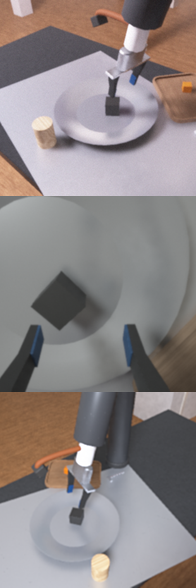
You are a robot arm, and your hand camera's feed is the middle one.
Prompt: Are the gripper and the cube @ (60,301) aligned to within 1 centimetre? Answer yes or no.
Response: no

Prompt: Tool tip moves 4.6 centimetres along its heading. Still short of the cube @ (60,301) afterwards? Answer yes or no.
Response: no

